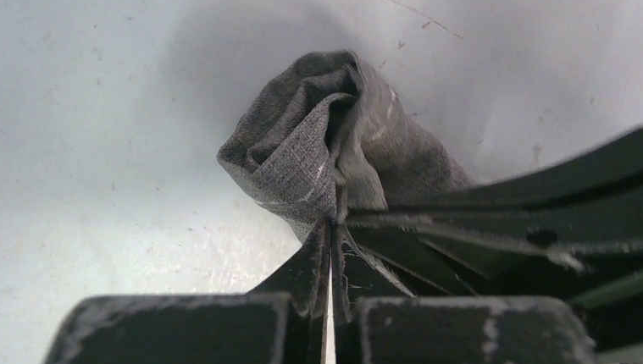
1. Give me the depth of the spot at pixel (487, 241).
approximately 5.1 inches
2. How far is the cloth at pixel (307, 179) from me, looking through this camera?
approximately 5.2 inches
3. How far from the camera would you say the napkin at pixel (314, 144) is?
approximately 5.3 inches
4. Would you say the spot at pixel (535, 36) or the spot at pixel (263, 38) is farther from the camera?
the spot at pixel (535, 36)
